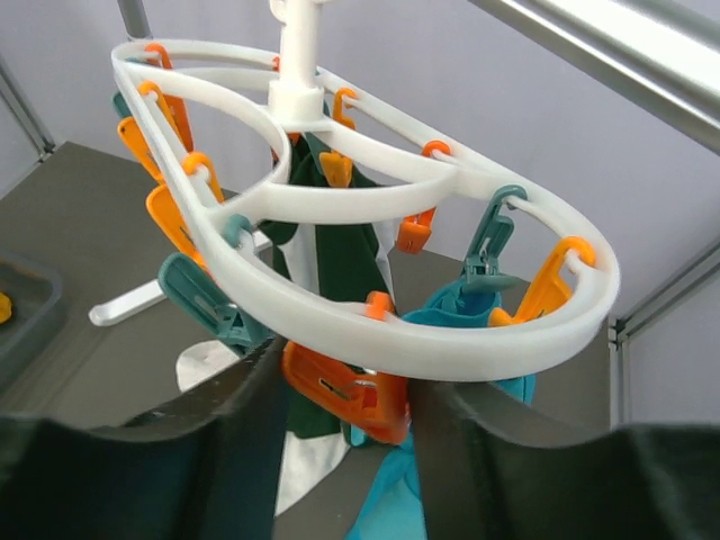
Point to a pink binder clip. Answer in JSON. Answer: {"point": null}
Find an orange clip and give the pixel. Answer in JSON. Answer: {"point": [348, 396]}
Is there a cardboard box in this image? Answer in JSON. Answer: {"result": false}
